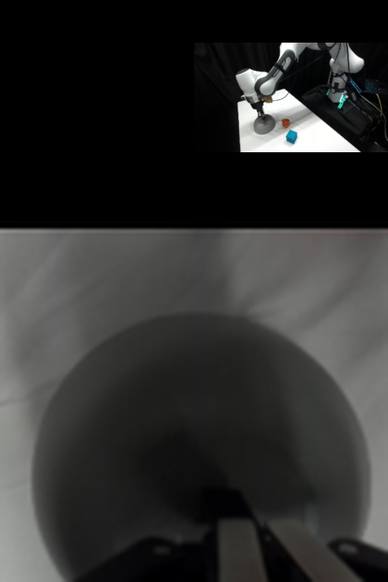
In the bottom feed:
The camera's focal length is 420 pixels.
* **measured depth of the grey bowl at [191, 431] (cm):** 16.0
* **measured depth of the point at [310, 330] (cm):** 23.2
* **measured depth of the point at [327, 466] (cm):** 18.4
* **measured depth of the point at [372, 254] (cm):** 23.3
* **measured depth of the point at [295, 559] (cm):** 9.8
